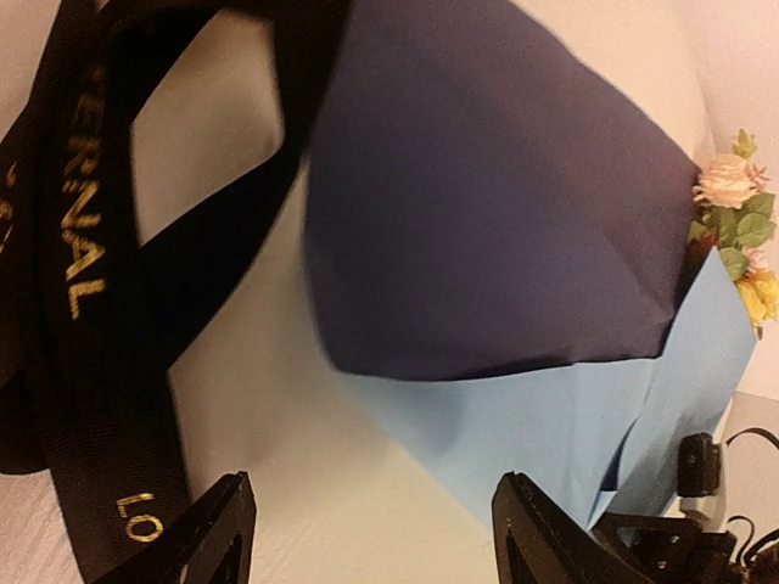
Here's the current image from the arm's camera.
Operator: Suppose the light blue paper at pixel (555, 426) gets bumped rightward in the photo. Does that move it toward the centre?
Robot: no
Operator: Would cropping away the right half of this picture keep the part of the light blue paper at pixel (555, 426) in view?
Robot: no
